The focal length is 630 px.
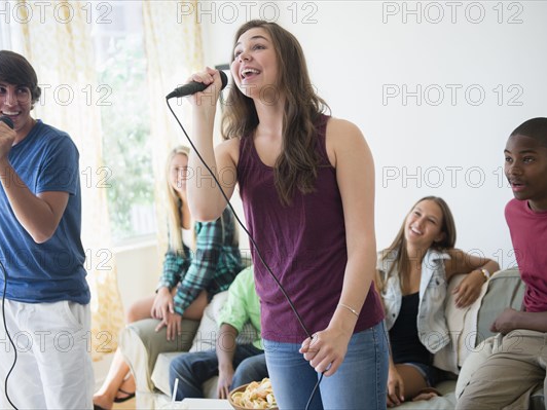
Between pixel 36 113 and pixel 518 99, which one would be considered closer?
pixel 518 99

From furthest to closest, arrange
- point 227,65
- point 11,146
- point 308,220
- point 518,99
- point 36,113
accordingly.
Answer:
1. point 227,65
2. point 36,113
3. point 518,99
4. point 11,146
5. point 308,220

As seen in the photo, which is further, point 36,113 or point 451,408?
point 36,113

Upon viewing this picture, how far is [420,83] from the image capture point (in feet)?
10.0

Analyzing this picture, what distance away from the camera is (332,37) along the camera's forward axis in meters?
3.39

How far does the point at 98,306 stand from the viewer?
3659mm

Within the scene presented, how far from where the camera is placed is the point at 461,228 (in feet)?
9.77

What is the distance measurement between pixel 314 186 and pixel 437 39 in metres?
1.91

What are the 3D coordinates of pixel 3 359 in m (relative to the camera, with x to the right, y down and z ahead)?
(-0.84, 0.48, 1.94)

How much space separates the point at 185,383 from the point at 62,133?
1.32 m

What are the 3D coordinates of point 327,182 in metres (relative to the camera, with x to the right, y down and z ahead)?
(0.12, -0.05, 1.35)

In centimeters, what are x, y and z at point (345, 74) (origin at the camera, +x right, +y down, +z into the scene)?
(39, -70, 336)

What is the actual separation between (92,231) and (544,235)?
2511 mm

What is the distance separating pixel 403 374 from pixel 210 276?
1.09 m

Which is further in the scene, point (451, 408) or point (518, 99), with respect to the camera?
point (518, 99)

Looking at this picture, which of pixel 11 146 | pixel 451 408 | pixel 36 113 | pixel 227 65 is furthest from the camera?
pixel 227 65

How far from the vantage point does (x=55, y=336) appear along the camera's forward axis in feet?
6.14

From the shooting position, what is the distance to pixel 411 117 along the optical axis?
3.12 meters

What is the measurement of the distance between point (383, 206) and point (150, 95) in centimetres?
169

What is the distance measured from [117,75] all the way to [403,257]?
2270 millimetres

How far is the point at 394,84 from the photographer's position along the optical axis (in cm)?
315

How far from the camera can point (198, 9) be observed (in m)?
4.21

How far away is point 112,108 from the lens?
3.95m
